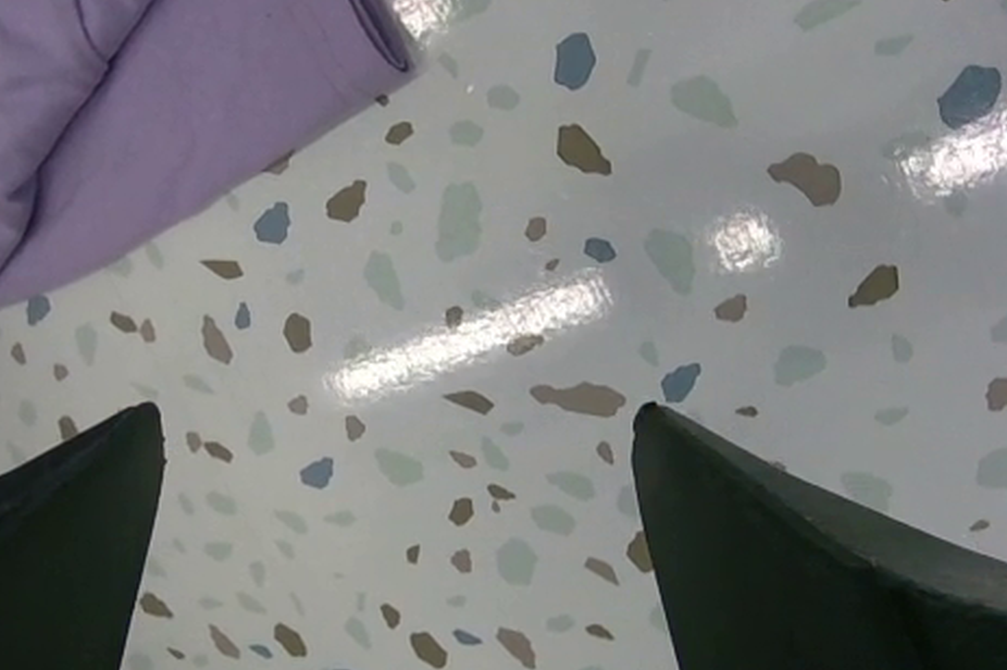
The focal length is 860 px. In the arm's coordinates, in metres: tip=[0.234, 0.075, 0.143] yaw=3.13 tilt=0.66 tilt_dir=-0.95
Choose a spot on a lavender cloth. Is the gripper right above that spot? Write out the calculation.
Lavender cloth: pixel (22, 22)
Where the gripper would land: (584, 242)
Error right in the picture: about -0.185 m
Error up in the picture: about 0.064 m
Picture right, in the arm's axes = (cos(yaw), sin(yaw)) = (cos(3.13), sin(3.13)) = (-1.000, 0.012)
Picture up, in the arm's axes = (-sin(yaw), cos(yaw)) = (-0.012, -1.000)
Move = error right * picture right + error up * picture up = -0.185 * (-1.000, 0.012) + 0.064 * (-0.012, -1.000) = (0.184, -0.066) m
Target = tip + move = (0.234, 0.075) + (0.184, -0.066) = (0.418, 0.009) m
Distance to move = sqrt(0.184^2 + (-0.066)^2) = 0.195 m
Lined up (within 0.02 m)? 0.195 >= 0.02, so no
